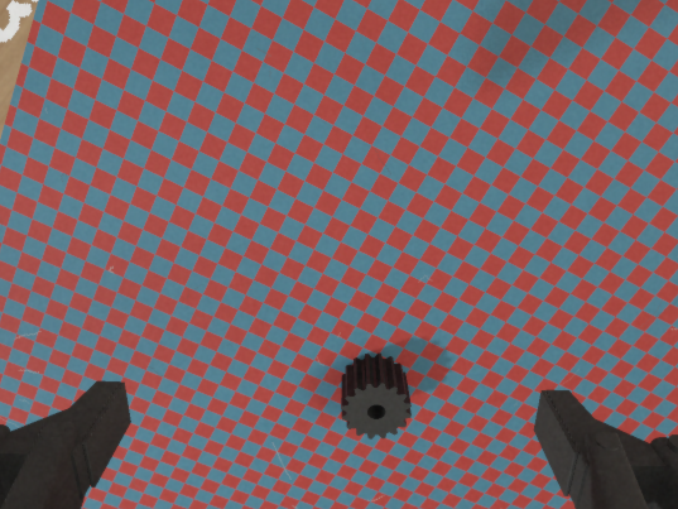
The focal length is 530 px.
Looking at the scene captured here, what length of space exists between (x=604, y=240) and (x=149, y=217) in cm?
20.3

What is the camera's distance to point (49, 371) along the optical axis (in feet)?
0.888

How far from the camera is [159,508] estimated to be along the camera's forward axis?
310 mm

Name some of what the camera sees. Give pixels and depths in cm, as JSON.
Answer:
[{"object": "gear", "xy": [371, 389], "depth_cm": 24.4}]

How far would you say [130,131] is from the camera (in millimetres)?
220

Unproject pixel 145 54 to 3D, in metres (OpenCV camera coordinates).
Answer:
(-0.076, -0.078, 0.208)

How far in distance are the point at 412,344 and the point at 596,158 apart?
11.8cm

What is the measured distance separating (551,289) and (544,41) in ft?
0.363

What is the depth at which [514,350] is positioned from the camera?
0.263m

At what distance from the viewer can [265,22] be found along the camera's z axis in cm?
20.2

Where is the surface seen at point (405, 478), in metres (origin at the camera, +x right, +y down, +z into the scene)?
(0.037, 0.124, 0.299)

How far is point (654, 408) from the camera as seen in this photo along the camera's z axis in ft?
0.910

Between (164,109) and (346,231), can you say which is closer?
(164,109)

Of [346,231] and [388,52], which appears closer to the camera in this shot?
[388,52]

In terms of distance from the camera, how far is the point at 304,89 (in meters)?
0.212

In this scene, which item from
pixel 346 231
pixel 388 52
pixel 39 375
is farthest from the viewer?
pixel 39 375

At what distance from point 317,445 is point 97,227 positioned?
0.518 feet

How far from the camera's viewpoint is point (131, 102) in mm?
215
